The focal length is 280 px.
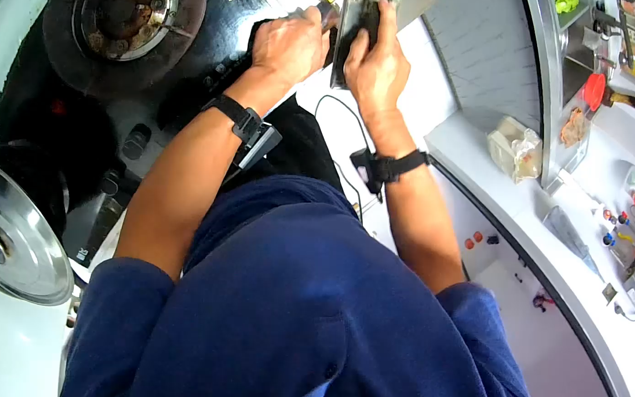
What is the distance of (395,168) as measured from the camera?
0.367 m

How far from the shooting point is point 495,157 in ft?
3.844

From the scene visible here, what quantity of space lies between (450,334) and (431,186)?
214mm

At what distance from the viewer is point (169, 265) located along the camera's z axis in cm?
22.8

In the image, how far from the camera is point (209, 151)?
0.910 feet

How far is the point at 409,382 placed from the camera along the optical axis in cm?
16.1

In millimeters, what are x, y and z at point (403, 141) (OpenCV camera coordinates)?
(118, -78, 369)

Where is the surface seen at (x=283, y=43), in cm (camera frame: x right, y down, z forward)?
(-4.2, -19.9, 31.8)

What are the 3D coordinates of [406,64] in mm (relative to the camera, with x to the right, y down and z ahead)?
(124, -185, 341)

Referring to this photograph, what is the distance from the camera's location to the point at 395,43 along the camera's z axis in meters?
0.322

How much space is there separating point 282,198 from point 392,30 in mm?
301

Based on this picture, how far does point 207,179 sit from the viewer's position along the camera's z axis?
0.284 metres

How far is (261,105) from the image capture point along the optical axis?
317 mm

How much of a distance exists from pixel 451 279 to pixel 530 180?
1.174 m

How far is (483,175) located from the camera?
1.332 meters
